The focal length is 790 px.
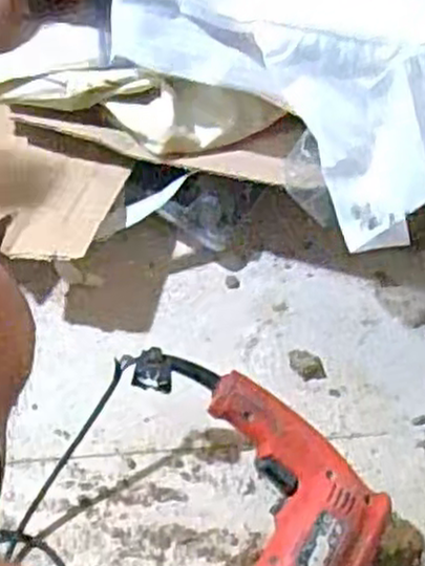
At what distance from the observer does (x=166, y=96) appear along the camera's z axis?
0.825 metres

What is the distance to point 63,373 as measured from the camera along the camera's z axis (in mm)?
795

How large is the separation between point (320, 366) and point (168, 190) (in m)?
0.242

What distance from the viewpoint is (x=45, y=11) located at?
90.1 cm

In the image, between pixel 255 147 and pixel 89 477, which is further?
pixel 255 147

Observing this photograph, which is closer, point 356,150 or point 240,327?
point 356,150

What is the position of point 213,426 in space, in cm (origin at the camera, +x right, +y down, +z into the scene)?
(0.0, 14.0, 77.7)

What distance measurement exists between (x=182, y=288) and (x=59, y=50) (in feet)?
0.962

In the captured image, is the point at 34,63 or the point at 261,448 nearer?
the point at 261,448

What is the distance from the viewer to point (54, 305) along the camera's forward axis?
0.846 m

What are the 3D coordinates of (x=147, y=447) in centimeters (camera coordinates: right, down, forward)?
(-6.4, 16.1, 77.3)

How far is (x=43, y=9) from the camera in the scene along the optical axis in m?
0.899

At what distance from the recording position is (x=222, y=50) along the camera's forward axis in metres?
0.749

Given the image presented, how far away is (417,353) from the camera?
0.845 metres

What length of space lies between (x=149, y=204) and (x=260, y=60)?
0.199 metres

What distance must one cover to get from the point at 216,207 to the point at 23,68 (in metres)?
0.261

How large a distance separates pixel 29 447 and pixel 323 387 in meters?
0.300

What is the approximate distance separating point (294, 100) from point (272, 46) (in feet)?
0.171

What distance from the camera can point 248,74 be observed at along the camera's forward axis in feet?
2.465

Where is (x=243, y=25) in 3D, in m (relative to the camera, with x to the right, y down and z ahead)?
(0.028, -0.236, 0.720)

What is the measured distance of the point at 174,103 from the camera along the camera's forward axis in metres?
0.826
